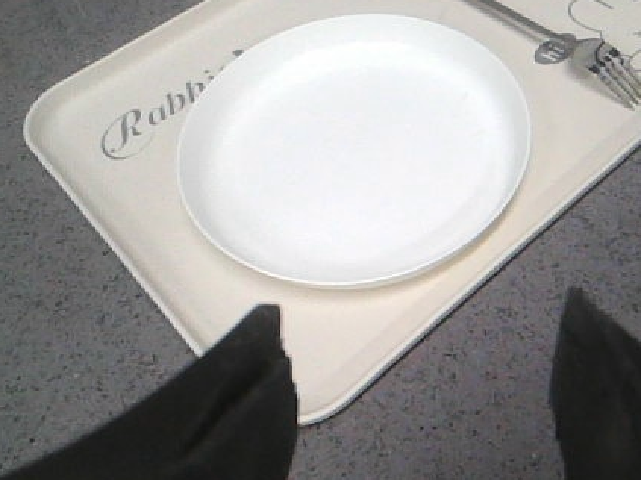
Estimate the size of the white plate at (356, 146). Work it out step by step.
Actual size ≈ 18.1 cm
Edges: (179, 150), (528, 150)
Size in the image = 528 − 179 = 349 px
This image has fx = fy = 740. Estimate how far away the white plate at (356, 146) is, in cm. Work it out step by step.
Depth = focal length × actual size / size in the image = 740 × 18.1 / 349 = 38.4 cm
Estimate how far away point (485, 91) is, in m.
0.41
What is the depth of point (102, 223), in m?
0.38
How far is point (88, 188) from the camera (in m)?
0.40
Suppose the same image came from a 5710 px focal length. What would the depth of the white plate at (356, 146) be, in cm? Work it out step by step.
Depth = focal length × actual size / size in the image = 5710 × 18.1 / 349 = 296.1 cm
